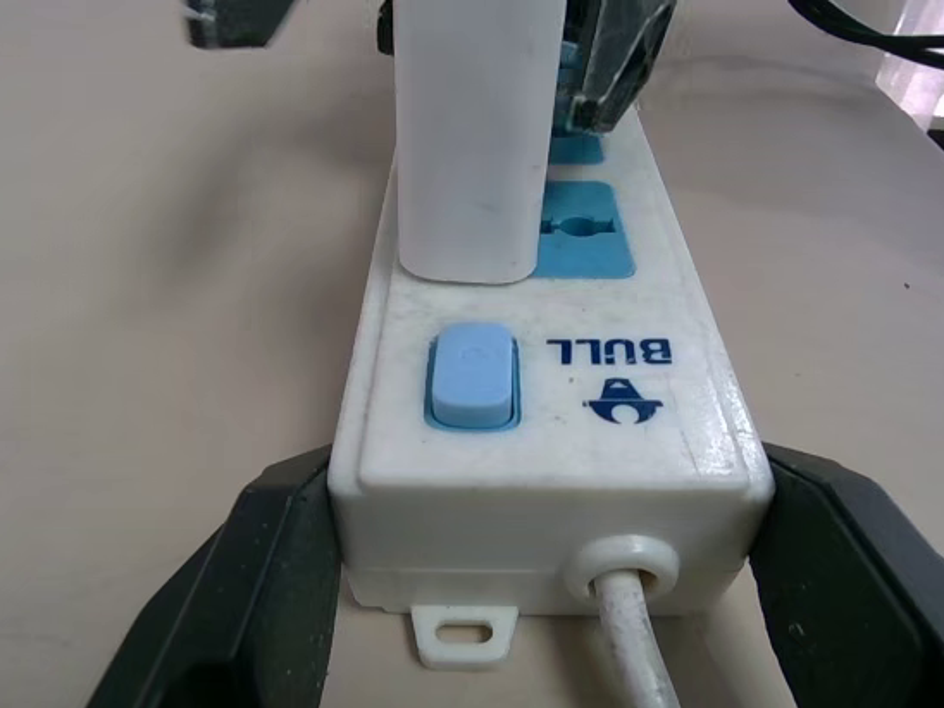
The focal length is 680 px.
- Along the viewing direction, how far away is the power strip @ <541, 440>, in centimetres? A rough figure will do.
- The range from the camera to the power strip @ <541, 440> is 9 centimetres.
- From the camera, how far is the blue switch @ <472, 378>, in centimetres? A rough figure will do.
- From where the picture was taken, the blue switch @ <472, 378> is about 9 centimetres away.
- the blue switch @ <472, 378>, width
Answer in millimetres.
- The width across the blue switch @ <472, 378> works out to 12 millimetres.
